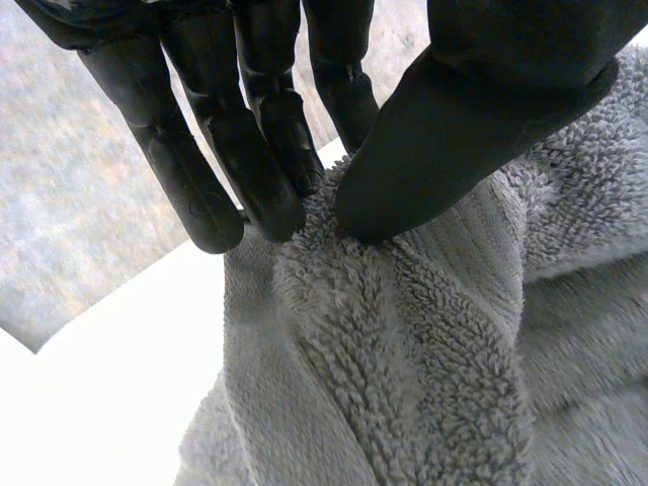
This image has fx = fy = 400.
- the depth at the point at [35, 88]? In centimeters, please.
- 50 cm
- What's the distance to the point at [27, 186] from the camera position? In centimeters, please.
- 53 cm
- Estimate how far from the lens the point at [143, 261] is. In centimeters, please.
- 62 cm
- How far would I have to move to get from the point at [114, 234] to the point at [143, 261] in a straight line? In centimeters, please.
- 6 cm
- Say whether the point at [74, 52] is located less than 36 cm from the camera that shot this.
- nope
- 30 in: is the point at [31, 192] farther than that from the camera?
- nope
